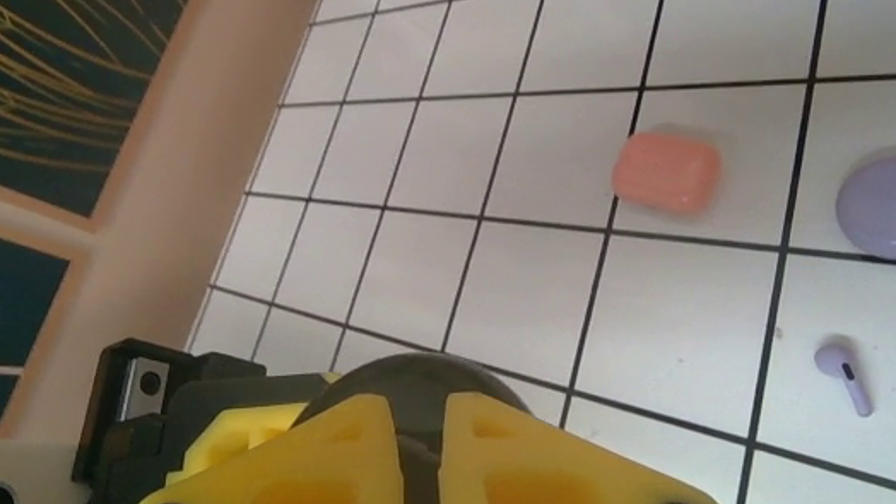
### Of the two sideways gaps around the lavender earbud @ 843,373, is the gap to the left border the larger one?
yes

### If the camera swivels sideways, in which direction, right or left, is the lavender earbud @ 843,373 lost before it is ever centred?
left

